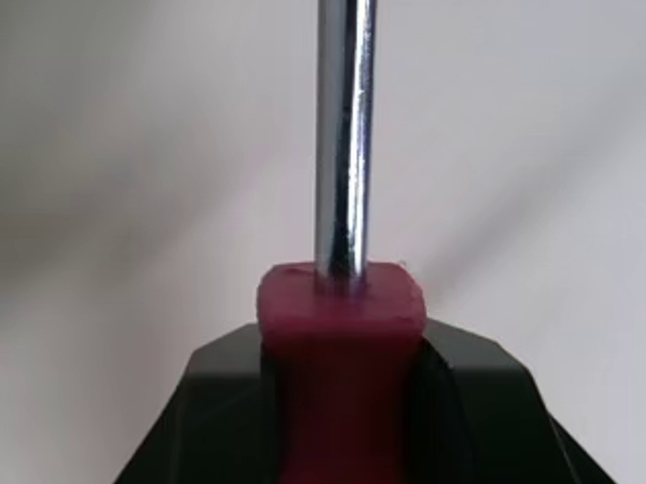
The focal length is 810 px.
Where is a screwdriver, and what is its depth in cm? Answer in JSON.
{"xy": [347, 62], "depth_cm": 8.2}
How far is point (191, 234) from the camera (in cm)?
13.1
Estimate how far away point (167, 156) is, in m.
0.125
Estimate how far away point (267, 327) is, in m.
0.086
